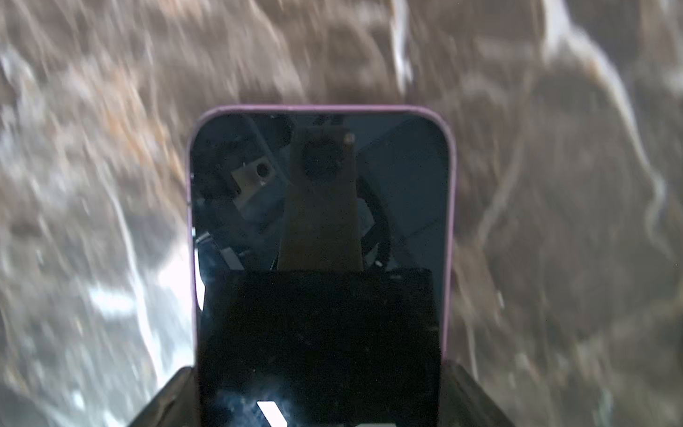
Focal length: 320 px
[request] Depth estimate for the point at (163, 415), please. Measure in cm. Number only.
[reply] 7.3
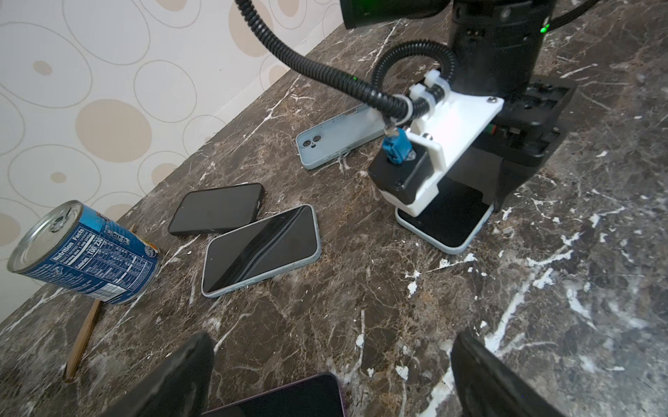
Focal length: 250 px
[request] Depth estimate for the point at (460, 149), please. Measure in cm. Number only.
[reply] 15.3
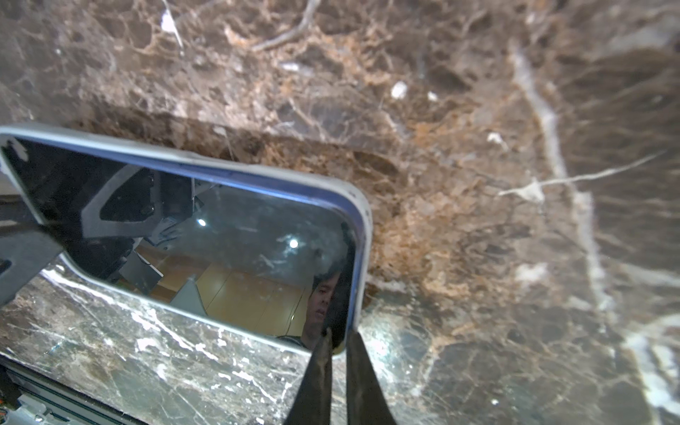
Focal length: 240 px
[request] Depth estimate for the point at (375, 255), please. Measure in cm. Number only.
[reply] 8.8
